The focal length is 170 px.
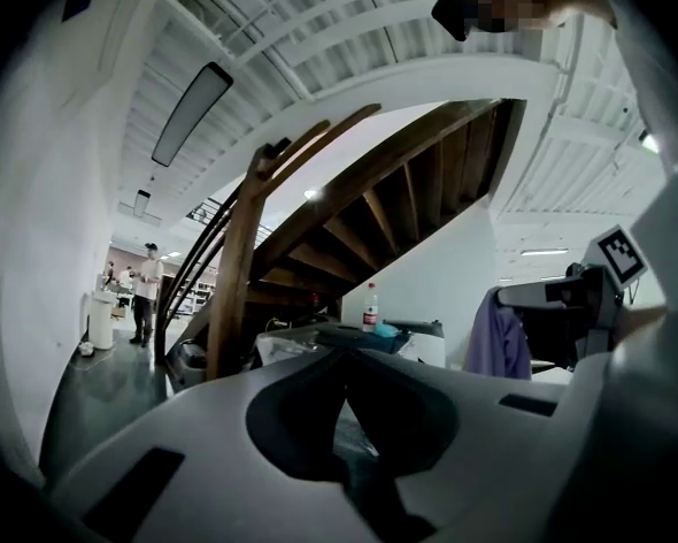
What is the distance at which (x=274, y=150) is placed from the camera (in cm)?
114.5

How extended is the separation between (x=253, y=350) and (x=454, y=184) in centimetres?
184.0

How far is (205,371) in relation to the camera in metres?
0.94

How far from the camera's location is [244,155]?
1.30 metres

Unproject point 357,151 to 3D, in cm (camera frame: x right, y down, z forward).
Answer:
(10.8, -69.7, 88.1)

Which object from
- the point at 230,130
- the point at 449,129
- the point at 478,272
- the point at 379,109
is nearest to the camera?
the point at 449,129

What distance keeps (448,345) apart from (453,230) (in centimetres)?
123.1

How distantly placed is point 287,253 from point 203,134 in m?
1.56

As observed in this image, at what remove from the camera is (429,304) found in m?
1.68

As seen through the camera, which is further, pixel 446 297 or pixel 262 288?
pixel 446 297

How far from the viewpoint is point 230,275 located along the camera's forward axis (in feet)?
2.99

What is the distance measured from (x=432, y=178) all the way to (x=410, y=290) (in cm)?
114.0

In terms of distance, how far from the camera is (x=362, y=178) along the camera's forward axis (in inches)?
31.63

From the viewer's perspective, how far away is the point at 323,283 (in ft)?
5.70

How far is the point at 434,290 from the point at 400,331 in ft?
3.92

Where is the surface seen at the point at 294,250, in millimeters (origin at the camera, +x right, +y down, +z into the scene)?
(-273, -131, 1049)

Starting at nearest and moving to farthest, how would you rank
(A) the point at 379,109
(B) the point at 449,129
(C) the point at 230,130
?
(B) the point at 449,129, (A) the point at 379,109, (C) the point at 230,130

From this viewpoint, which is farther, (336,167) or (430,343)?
(430,343)

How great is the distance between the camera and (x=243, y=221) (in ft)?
3.25

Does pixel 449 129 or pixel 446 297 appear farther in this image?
pixel 446 297

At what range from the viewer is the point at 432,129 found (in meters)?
0.68

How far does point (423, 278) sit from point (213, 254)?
197.7 cm

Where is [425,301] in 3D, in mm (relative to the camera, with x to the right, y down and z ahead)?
(911, 325, 1700)
